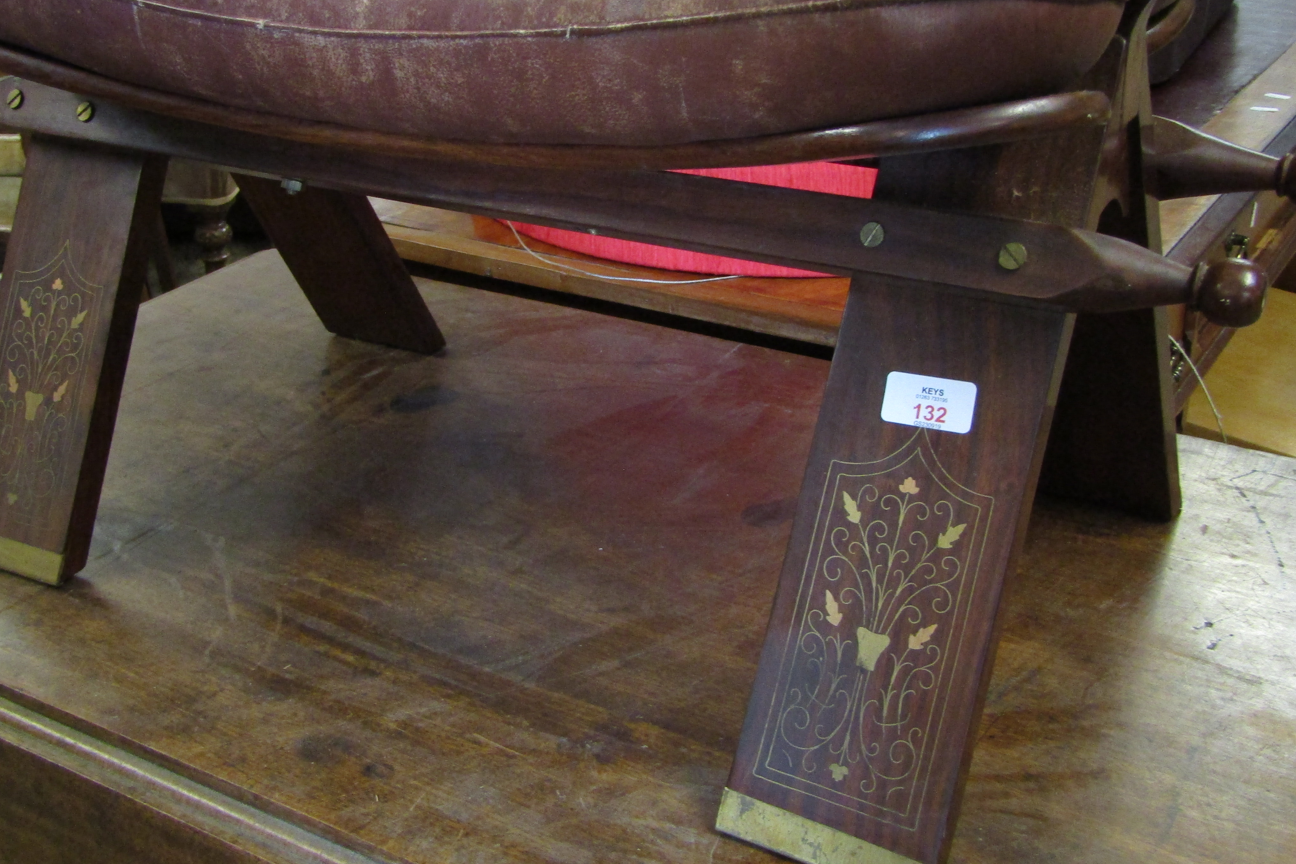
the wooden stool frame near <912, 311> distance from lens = 89 cm.
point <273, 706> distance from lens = 101 cm.
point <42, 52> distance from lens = 99 cm.
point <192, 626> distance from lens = 107 cm.
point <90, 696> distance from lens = 102 cm.
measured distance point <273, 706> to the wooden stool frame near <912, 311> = 37 cm.
